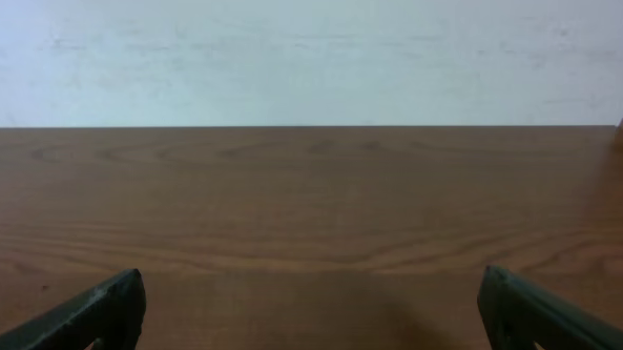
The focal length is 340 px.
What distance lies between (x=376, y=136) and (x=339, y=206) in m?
0.207

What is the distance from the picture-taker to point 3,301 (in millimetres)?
294

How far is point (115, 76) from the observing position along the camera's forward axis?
55.3 centimetres

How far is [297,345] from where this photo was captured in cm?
26.0

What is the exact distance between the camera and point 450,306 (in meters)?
0.290

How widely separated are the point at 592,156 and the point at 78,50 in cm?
81.7

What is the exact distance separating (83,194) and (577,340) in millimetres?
499

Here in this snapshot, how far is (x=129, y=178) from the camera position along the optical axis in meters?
0.463

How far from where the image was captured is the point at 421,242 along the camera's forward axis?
1.170ft

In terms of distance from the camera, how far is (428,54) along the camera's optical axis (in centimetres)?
53.7

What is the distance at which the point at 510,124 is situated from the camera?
602 millimetres

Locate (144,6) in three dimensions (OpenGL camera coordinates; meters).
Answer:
(-0.250, 0.251, -0.501)

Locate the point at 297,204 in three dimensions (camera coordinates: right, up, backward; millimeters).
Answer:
(-16, -35, -412)

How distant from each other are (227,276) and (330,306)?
3.91 inches

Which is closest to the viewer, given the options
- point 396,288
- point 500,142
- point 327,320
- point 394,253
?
point 327,320

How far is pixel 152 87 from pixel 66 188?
0.694 ft

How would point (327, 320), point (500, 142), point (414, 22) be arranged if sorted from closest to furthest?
1. point (327, 320)
2. point (414, 22)
3. point (500, 142)

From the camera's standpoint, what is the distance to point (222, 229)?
373 mm

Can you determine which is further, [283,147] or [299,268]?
[283,147]

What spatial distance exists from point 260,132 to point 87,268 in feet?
1.085

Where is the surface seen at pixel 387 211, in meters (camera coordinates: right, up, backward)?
(0.089, -0.043, -0.400)

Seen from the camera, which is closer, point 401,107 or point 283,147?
point 283,147

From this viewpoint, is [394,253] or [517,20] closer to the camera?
[394,253]
